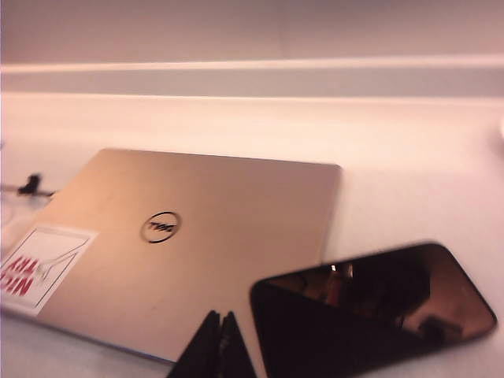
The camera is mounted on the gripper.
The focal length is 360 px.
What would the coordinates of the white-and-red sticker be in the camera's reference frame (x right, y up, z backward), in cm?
[-21.3, -7.5, -35.4]

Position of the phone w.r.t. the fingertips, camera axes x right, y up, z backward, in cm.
[9.4, -5.2, -17.3]

